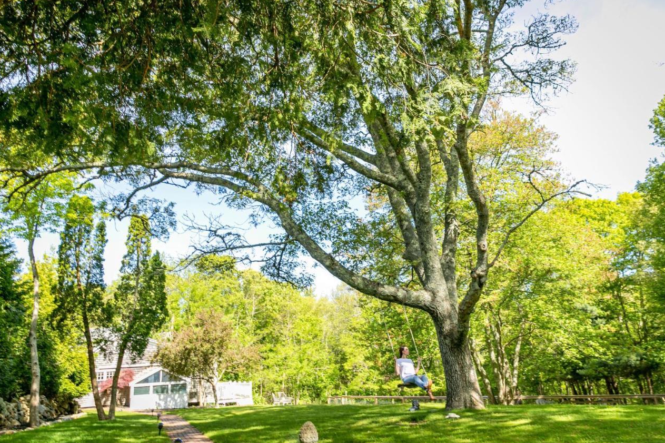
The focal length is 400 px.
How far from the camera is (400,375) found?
9.38 m

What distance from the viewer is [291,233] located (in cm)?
905

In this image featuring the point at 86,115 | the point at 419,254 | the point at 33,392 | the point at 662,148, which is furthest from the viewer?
the point at 662,148

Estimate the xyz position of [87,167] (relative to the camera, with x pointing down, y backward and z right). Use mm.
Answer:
(-1195, -9007, -5449)

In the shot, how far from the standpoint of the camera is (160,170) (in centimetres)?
1000

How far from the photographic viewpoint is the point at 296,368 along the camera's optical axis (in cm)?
3382

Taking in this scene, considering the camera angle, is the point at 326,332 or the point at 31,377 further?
the point at 326,332

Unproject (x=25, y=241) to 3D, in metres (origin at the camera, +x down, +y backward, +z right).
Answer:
(0.83, -16.76, -12.74)

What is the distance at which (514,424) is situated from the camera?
793 cm

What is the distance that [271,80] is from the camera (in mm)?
5946

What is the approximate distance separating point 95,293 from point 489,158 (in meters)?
19.0

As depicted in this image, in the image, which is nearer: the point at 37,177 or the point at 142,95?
the point at 142,95

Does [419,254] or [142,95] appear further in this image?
[419,254]

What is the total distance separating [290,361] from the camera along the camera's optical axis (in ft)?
112

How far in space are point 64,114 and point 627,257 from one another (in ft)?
95.2

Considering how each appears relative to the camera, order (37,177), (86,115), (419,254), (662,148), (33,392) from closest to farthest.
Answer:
1. (86,115)
2. (37,177)
3. (419,254)
4. (33,392)
5. (662,148)

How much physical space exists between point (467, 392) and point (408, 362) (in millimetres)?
1546

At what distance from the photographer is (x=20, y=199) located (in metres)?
13.6

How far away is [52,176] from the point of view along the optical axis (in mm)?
15558

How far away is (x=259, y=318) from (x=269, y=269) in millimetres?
31542

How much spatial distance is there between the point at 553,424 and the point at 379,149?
6.74m

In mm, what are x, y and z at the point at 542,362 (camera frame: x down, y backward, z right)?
(7220, -20584, 10724)

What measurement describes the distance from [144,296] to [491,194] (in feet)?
50.5
